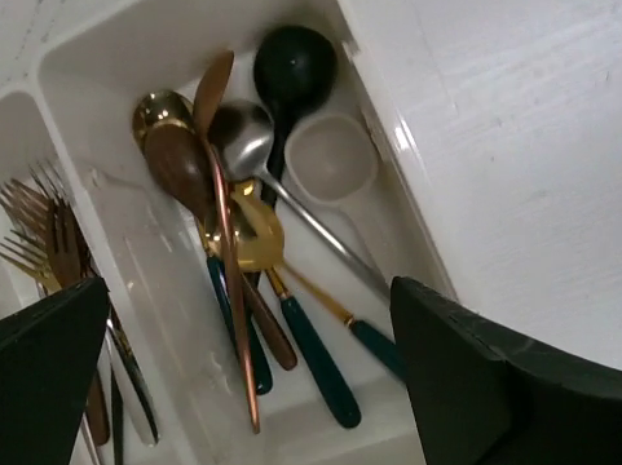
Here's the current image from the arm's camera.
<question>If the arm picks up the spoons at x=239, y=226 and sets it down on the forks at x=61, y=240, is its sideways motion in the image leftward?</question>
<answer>Yes.</answer>
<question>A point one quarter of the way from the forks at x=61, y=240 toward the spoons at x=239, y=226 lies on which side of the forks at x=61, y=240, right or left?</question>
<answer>Right.</answer>
